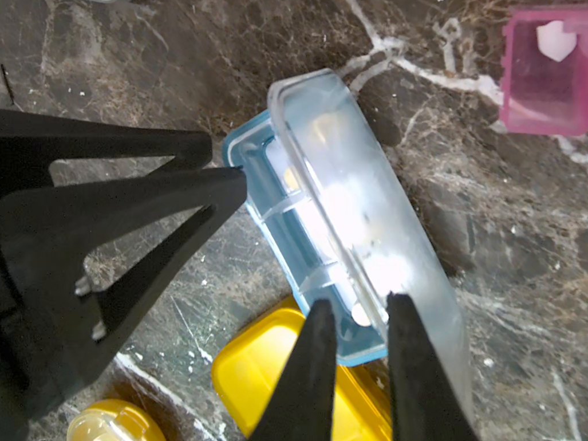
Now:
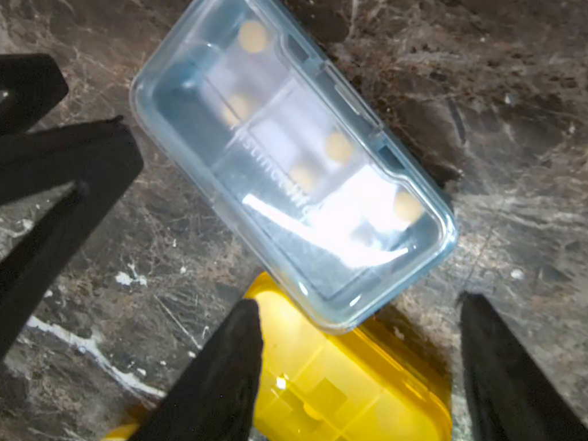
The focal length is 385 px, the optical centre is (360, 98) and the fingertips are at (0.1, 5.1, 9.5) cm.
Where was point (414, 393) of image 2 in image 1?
[386, 439]
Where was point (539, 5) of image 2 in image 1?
[553, 170]
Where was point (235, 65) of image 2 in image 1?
[307, 144]
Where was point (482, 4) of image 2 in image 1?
[511, 155]
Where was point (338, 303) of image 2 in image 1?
[340, 349]
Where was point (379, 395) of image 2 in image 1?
[358, 433]
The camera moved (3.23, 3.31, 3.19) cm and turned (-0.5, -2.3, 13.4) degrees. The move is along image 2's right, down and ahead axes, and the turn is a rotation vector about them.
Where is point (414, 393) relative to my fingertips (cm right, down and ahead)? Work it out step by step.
In image 1: (386, 439)
Lens distortion: small, but non-square pixels can throw off triangulation
Depth ≈ 14.8 cm
Right of the camera ≈ 2.1 cm
Down from the camera ≈ 10.6 cm
Offset = (right, down, depth) - fingertips = (2.1, 10.6, 14.8) - (0.1, 5.1, 9.5) = (2.0, 5.5, 5.3) cm
Would the fingertips close on that exact spot? no
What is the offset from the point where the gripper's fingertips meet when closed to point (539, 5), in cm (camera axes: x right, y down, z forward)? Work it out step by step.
In image 1: (553, 170)
Lens distortion: small, but non-square pixels can throw off triangulation
Depth ≈ 12.0 cm
Right of the camera ≈ 5.6 cm
Down from the camera ≈ -2.7 cm
Offset = (right, down, depth) - fingertips = (5.6, -2.7, 12.0) - (0.1, 5.1, 9.5) = (5.5, -7.8, 2.5) cm
Would the fingertips close on that exact spot? no
